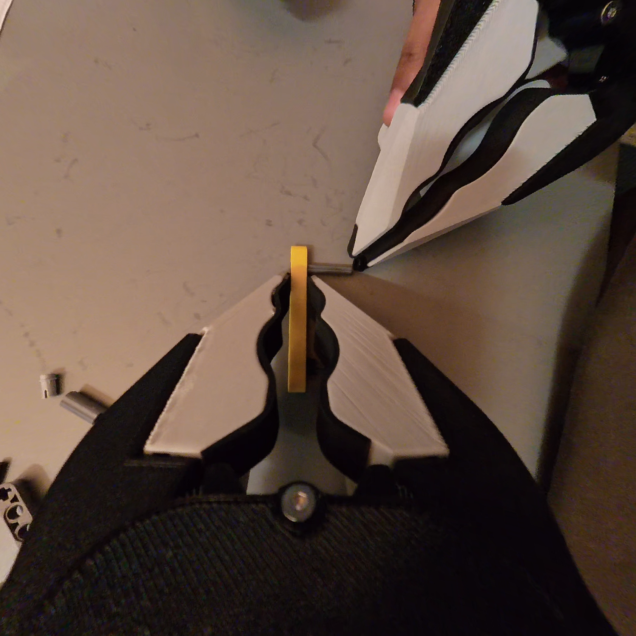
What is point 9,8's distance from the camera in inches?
6.29

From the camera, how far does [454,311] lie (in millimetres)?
164

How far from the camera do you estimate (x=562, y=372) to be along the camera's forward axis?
0.166m

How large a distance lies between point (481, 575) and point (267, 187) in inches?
6.57

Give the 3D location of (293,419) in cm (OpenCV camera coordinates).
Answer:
(-1.2, 4.6, 14.1)

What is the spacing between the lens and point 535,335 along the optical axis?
0.168 meters

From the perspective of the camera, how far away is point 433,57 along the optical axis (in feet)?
0.329

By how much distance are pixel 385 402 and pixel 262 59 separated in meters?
0.211

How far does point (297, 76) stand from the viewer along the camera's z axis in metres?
0.180

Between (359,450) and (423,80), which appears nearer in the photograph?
(359,450)

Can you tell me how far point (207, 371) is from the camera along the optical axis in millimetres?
82

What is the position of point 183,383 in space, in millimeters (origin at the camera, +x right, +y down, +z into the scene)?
(-35, 17, 78)

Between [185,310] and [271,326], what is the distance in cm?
6.6

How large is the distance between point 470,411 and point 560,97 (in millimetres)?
121

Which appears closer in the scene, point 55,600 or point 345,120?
point 55,600

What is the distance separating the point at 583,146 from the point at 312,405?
0.511ft

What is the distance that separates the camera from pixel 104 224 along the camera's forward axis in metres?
0.145

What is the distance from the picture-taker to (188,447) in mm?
64

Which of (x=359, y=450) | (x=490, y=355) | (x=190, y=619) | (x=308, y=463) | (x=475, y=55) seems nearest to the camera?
(x=190, y=619)

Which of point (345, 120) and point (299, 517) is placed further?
point (345, 120)

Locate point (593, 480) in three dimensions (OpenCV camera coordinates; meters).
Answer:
(0.111, 0.066, 0.132)

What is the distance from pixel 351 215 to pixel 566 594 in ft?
0.507

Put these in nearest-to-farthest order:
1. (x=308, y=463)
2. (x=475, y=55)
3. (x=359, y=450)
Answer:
(x=359, y=450), (x=475, y=55), (x=308, y=463)
